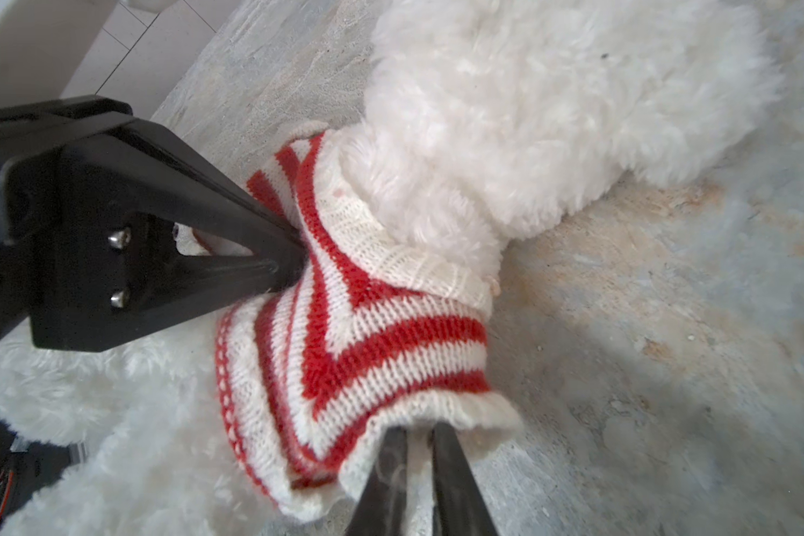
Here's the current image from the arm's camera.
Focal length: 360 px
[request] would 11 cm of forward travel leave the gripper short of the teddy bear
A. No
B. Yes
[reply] A
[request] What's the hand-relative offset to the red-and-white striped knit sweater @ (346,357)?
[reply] Left: 1.7 cm, up: 1.4 cm and forward: 1.5 cm.
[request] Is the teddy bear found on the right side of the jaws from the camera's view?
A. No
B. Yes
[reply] B
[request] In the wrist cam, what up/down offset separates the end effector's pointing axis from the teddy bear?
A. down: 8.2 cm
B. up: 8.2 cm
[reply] B
